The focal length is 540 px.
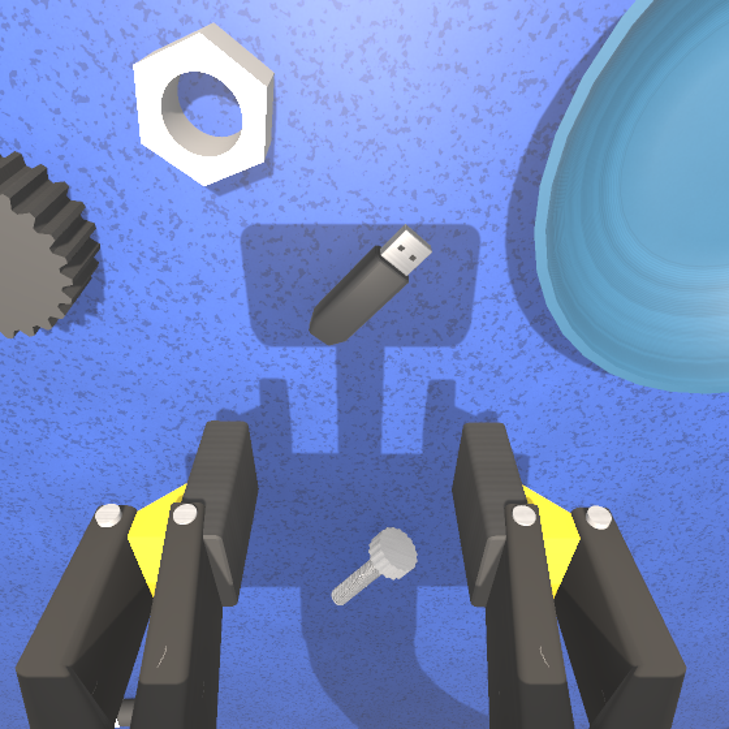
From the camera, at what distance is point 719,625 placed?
364mm

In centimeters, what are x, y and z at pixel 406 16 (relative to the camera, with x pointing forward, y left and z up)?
(14.0, -1.1, 9.0)

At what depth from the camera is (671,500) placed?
27.4 centimetres

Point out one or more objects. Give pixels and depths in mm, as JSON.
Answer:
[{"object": "plug", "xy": [367, 287], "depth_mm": 179}, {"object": "nut", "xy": [169, 116], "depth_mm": 144}, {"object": "bolt", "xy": [385, 560], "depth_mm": 267}]

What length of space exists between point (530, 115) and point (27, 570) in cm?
33.8

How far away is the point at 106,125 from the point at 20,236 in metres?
0.040

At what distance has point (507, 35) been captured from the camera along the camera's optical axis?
143 mm

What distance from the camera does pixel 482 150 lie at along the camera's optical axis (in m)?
0.162

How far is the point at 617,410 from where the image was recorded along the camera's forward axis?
232 mm

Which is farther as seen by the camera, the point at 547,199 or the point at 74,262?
the point at 74,262

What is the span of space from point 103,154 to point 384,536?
0.209m

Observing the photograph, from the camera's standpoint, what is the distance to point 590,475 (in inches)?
10.25

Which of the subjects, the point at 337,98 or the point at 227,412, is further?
the point at 227,412

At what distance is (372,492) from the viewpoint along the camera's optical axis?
26.6cm

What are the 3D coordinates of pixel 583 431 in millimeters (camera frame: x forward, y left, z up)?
(240, -98, -30)

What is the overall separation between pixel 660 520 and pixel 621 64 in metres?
0.237

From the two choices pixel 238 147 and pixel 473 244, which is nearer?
pixel 238 147

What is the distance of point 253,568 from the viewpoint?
308mm
